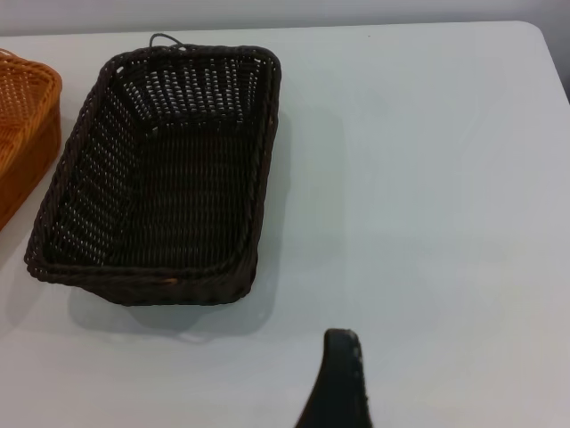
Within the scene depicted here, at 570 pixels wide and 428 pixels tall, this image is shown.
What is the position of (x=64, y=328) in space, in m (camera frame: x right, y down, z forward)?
(-0.201, 0.103, 0.510)

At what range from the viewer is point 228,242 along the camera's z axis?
548 millimetres

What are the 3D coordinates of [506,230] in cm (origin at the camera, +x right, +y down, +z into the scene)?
(22.5, 1.2, 54.4)

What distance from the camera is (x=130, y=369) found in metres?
0.486

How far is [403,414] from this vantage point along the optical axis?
0.454 m

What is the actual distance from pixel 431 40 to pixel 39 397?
0.603 metres

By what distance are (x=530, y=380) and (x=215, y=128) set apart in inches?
16.32

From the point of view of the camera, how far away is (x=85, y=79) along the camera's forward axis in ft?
2.350

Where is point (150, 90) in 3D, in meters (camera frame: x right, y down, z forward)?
(-0.148, -0.147, 0.624)

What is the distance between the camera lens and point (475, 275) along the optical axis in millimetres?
518

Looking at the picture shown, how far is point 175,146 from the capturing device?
0.625m

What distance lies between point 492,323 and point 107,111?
440 mm

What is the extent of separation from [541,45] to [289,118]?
0.337 meters

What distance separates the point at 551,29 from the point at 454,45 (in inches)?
6.75

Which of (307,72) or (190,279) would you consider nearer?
(190,279)

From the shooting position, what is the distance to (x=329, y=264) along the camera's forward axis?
533 mm

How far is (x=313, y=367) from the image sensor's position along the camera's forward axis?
47.8 centimetres

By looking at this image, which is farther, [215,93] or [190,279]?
[215,93]

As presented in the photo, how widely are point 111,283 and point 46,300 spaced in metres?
0.121

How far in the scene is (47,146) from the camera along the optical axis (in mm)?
611
